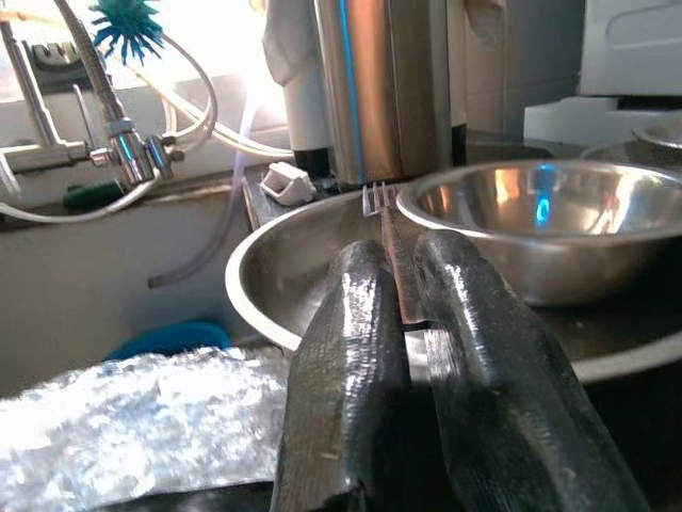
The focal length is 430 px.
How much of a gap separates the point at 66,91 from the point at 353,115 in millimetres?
369

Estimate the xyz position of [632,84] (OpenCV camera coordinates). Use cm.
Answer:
(29.4, -16.3, 41.9)

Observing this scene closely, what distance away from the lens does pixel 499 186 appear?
215 mm

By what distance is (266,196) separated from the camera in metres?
0.413

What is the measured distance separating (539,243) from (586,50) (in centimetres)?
43.6

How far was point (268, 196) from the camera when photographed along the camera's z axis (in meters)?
0.412

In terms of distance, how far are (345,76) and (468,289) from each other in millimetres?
311

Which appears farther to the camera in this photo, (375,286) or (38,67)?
(38,67)

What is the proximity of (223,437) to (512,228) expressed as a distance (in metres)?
0.159

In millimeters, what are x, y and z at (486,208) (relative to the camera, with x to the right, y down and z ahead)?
(74, -20, 212)

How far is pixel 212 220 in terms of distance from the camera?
527mm

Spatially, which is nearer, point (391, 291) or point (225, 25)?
point (391, 291)

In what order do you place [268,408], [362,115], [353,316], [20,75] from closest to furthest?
[353,316] < [268,408] < [362,115] < [20,75]

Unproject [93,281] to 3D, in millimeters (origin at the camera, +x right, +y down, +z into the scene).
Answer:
(-295, 39, 516)

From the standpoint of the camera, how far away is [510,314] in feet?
0.213

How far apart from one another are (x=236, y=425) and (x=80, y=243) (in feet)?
1.547

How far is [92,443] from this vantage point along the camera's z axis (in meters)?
0.112

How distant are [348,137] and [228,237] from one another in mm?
242

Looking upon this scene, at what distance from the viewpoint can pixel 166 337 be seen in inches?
21.11

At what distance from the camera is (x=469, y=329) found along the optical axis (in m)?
0.063

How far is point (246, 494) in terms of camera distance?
102mm

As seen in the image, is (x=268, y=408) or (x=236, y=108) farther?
(x=236, y=108)

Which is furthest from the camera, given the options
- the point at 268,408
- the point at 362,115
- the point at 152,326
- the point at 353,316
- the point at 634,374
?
the point at 152,326
